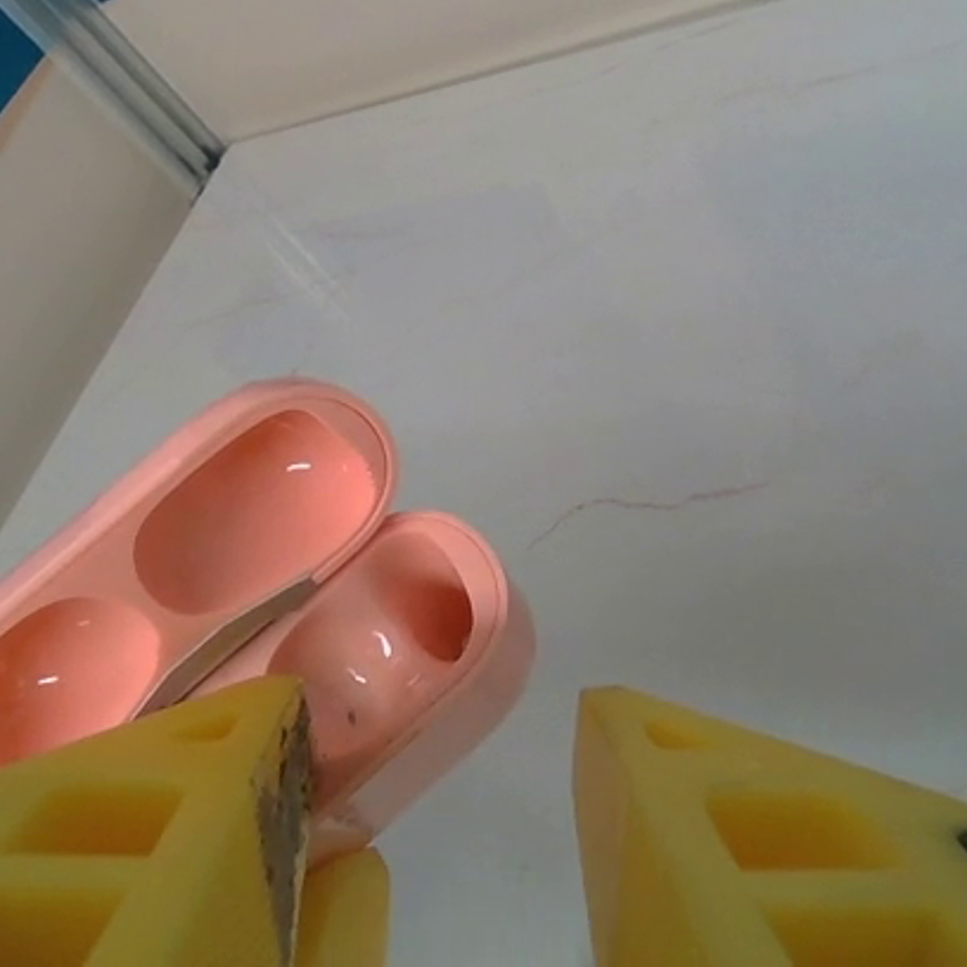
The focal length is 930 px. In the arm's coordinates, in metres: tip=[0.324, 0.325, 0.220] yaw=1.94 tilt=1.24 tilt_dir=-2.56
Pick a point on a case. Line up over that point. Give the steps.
Case: pixel (468, 648)
Where the gripper would land: (440, 731)
Offset right in the picture ≈ 0.005 m
Offset up in the picture ≈ 0.007 m
Picture right, in the arm's axes = (cos(yaw), sin(yaw)) = (cos(1.94), sin(1.94)) = (-0.361, 0.933)
Picture up, in the arm's axes = (-sin(yaw), cos(yaw)) = (-0.933, -0.361)
Move = offset right * picture right + offset up * picture up = 0.005 * (-0.361, 0.933) + 0.007 * (-0.933, -0.361) = (-0.008, 0.002) m
New position = tip + move = (0.324, 0.325) + (-0.008, 0.002) = (0.316, 0.327) m
Length of the move = sqrt((-0.008)^2 + 0.002^2) = 0.008 m
Lined up to begin with (within 0.02 m)? 0.008 < 0.02, so yes
